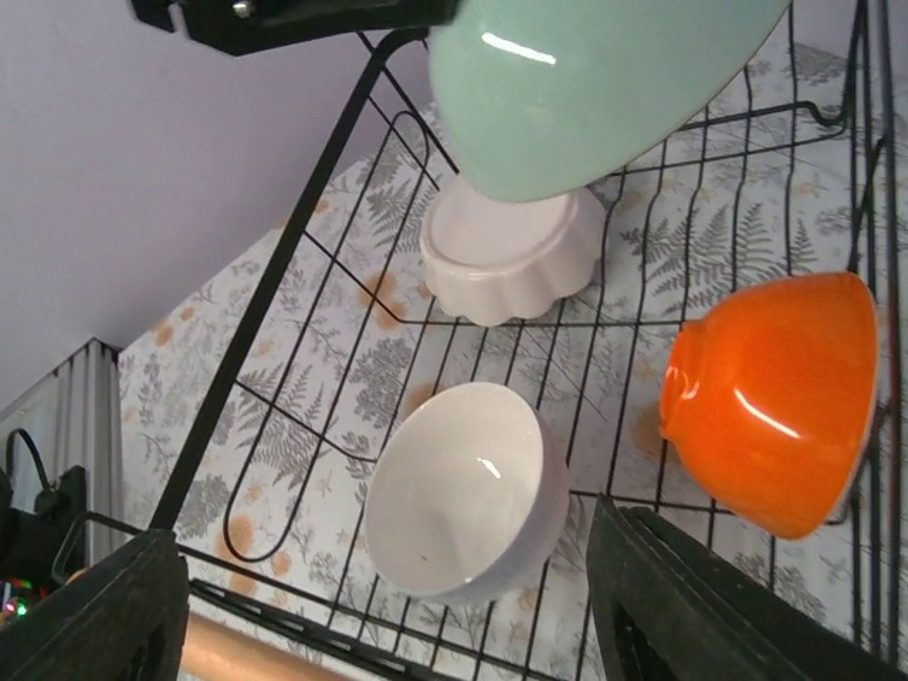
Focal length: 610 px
Prompt: State the distance between the gripper fingertips and the scallop-edged white bowl seen at (512, 254).
Response: ~0.342 meters.

Prompt: How big is the gap between the gripper tips and the orange bowl seen at (772, 372)?
Response: ~0.220 meters.

Prompt: Quick one: gripper-relative move to the pale green round ceramic bowl seen at (571, 78), all three components?
Response: Right by 0.051 meters, then up by 0.066 meters, then forward by 0.117 meters.

